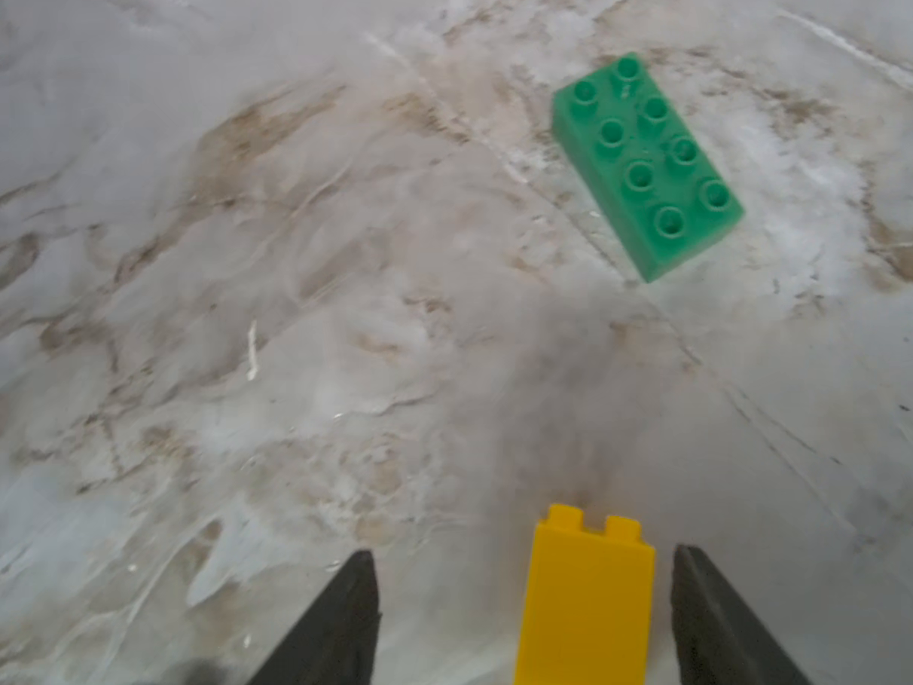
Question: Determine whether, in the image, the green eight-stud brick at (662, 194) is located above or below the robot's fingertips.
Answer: above

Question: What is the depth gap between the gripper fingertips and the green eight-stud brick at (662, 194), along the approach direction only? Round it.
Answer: 9 centimeters

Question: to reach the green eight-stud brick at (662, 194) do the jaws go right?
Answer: yes

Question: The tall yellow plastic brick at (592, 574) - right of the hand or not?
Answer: yes

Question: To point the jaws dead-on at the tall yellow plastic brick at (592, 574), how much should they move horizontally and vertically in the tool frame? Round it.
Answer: 2 centimeters to the right; 3 centimeters down

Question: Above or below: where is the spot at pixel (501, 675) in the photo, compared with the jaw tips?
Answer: below

